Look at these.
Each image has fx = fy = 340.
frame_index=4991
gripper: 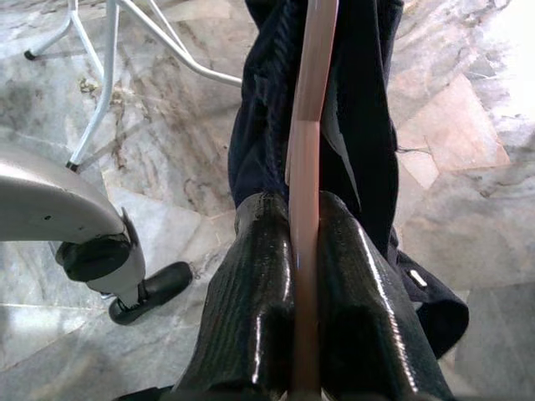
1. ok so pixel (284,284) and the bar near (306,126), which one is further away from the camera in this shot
The bar near (306,126)
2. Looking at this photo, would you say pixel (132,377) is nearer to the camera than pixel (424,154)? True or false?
True
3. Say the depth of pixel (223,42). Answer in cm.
107.1 cm
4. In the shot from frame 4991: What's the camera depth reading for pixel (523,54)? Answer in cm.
103.9 cm
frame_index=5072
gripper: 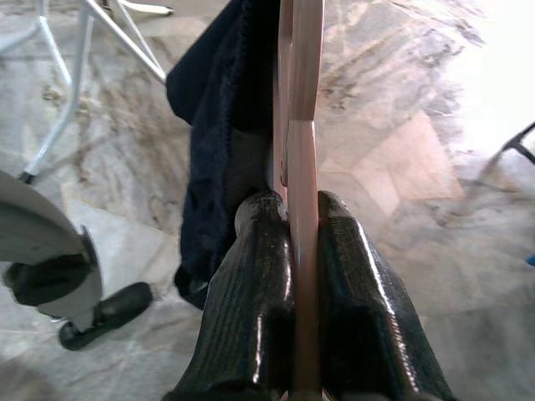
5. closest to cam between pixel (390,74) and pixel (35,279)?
Pixel (35,279)
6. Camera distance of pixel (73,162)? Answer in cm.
86.4 cm
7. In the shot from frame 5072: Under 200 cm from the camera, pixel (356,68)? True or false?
True
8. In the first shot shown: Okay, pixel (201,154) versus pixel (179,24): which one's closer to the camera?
Pixel (201,154)
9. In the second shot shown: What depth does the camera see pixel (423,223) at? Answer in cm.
87.7 cm
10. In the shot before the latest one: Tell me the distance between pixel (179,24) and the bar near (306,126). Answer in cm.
120.2 cm
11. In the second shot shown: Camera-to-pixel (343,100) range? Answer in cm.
106.0 cm
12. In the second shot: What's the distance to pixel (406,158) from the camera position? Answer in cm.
97.3 cm
